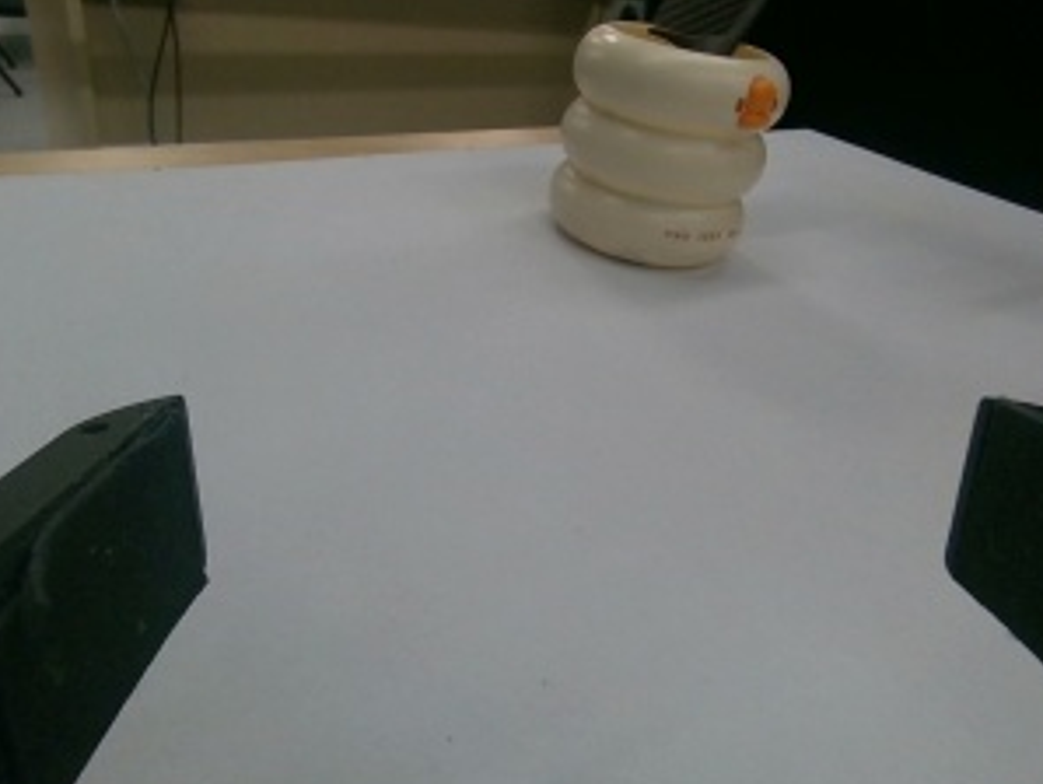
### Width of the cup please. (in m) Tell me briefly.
My estimate is 0.097 metres.

